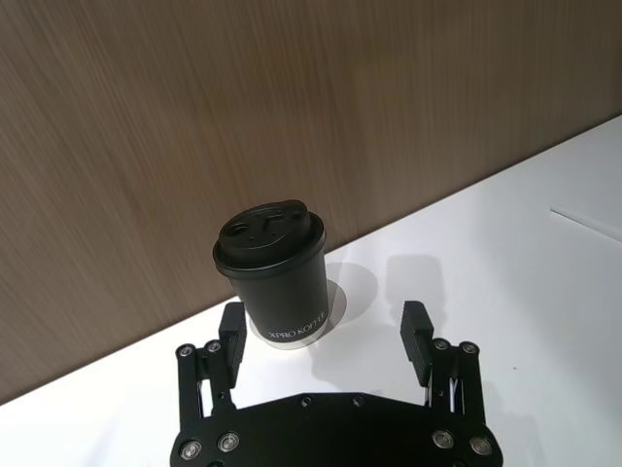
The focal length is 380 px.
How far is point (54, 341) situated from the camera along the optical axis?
0.340 meters

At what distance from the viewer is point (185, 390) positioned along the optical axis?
14.3cm

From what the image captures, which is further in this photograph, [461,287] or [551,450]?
[461,287]

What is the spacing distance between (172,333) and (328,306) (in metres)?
0.161

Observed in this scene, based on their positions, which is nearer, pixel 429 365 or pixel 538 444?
pixel 429 365

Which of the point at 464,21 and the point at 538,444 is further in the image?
the point at 464,21

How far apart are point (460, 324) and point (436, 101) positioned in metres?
0.257

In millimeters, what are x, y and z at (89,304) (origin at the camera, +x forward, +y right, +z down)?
(341, -198, 62)

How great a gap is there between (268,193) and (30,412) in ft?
0.922

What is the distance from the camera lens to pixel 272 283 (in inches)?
10.67

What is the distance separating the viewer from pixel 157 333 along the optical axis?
37.9 centimetres

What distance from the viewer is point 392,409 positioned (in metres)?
0.120

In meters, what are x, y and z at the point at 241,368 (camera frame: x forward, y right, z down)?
(0.313, -0.056, 0.109)

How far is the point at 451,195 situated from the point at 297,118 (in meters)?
0.241

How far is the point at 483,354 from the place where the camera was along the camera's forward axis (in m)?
0.275

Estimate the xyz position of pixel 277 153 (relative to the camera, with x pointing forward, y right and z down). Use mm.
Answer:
(369, -31, -79)

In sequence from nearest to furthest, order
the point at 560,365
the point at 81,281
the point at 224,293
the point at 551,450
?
1. the point at 551,450
2. the point at 560,365
3. the point at 81,281
4. the point at 224,293

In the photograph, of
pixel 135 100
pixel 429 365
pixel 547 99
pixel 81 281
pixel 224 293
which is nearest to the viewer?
pixel 429 365

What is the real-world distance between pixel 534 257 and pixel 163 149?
34.8 centimetres

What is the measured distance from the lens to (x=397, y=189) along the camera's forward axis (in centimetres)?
45.3

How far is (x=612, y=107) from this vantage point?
58.0cm

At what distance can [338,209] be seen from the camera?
0.426 m
